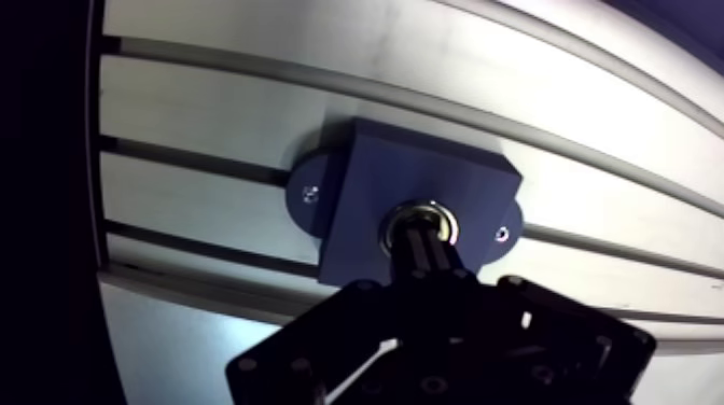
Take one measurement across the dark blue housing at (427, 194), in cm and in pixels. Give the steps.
True size ≈ 10.5 cm
Endpoints: (287, 208), (519, 185)
Apparent size = √((519 − 287)² + (208 − 185)²) = 233 px
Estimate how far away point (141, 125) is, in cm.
17.6
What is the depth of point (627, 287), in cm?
23.4
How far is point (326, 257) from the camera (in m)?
0.18
